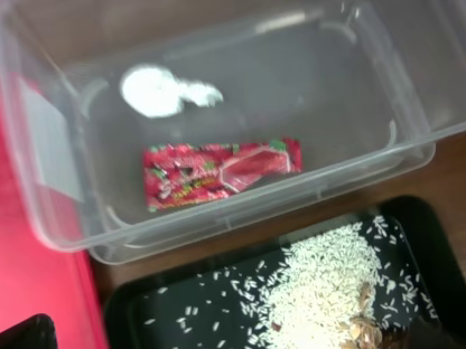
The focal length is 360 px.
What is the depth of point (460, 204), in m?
0.336
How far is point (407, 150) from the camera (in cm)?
24.0
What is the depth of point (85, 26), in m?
0.290
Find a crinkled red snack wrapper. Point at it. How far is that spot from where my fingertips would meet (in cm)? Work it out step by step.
Where the fingertips would meet: at (229, 333), depth: about 9.5 cm
Crinkled red snack wrapper: at (196, 173), depth: about 31.8 cm
Forward = object depth - fingertip depth = 31.8 - 9.5 = 22.3 cm
Right of the fingertips: about -2.9 cm
Down from the fingertips: about -5.8 cm
Straight-line distance = sqrt(forward^2 + right^2 + down^2) = sqrt(22.3^2 + (-2.9)^2 + (-5.8)^2) = 23.2 cm
